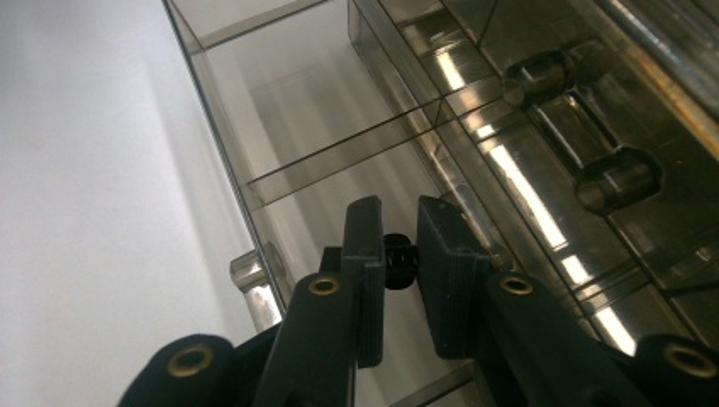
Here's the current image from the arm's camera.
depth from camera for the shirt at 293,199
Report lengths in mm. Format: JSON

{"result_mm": null}

Point to a divider, then give the depth in mm. Format: JSON

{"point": [339, 160], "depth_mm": 167}

